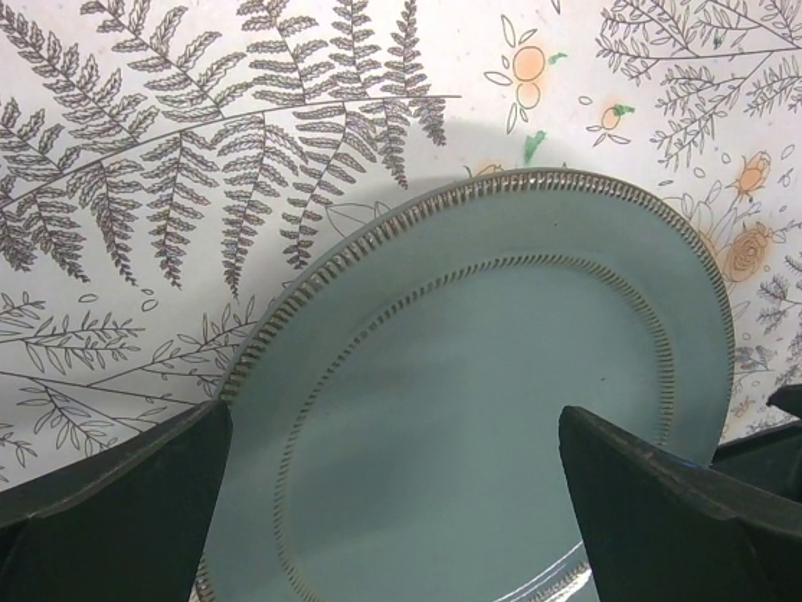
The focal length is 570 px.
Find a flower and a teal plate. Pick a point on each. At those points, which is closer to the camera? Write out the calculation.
Flower: at (752, 179), depth ≈ 25.6 cm
Teal plate: at (395, 547), depth ≈ 21.6 cm
Depths: 21.6 < 25.6
Closer: teal plate
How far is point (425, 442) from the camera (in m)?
0.20
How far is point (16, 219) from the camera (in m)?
0.15
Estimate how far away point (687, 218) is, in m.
0.25
